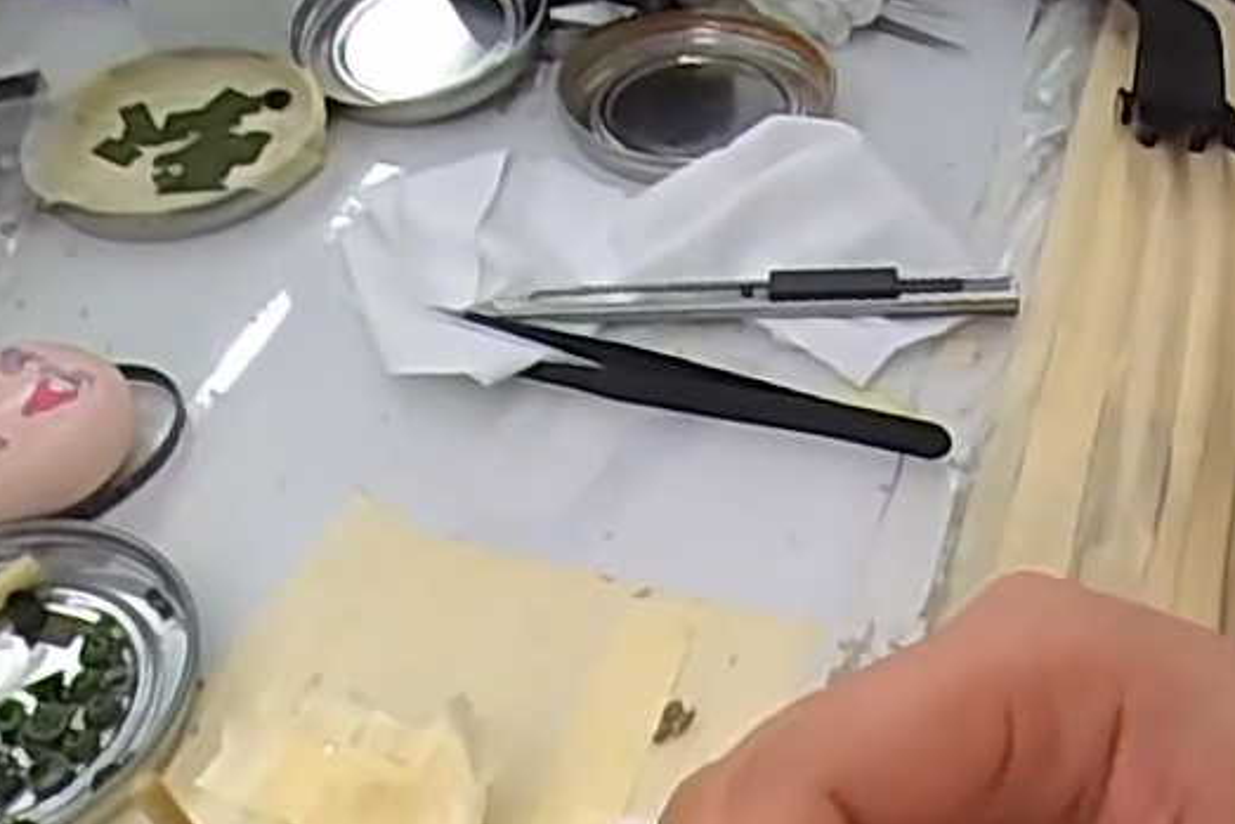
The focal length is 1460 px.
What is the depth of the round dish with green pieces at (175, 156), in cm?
40.9
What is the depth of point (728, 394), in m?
0.335
